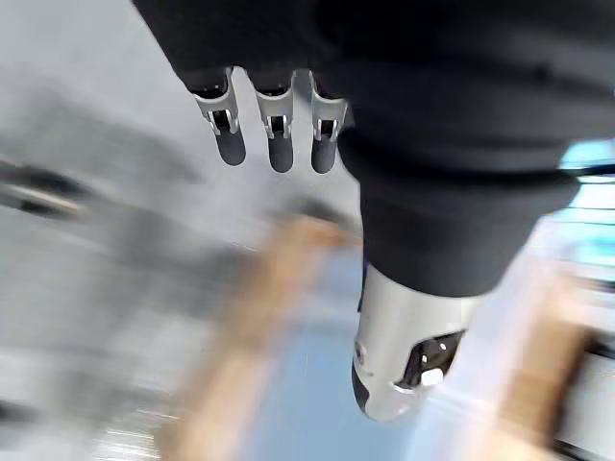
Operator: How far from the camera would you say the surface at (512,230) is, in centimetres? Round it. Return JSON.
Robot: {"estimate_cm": 7}
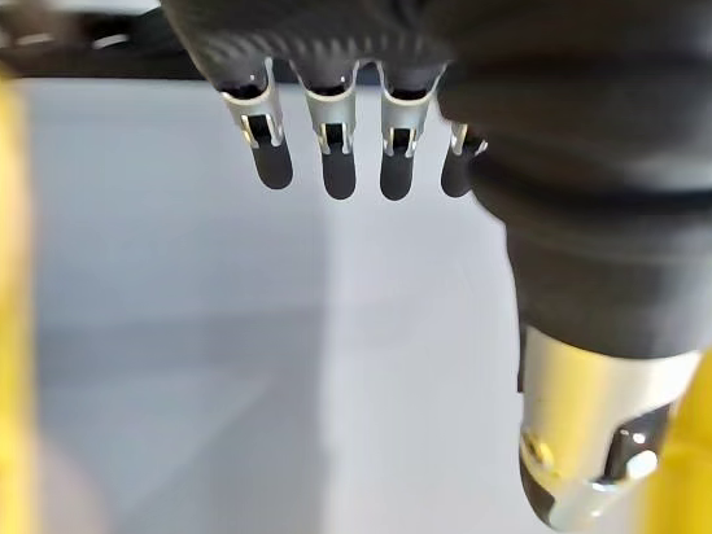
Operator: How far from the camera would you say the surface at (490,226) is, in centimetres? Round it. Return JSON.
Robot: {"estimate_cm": 71}
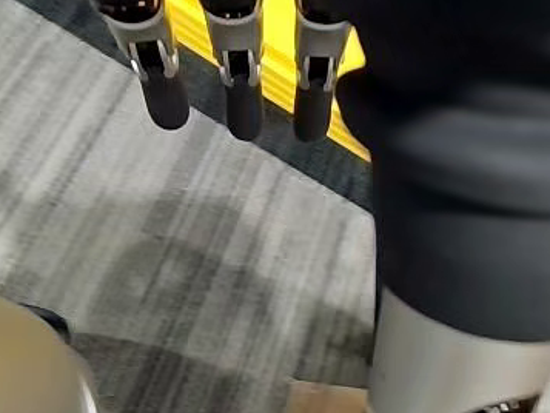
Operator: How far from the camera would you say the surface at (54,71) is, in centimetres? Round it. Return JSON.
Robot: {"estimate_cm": 56}
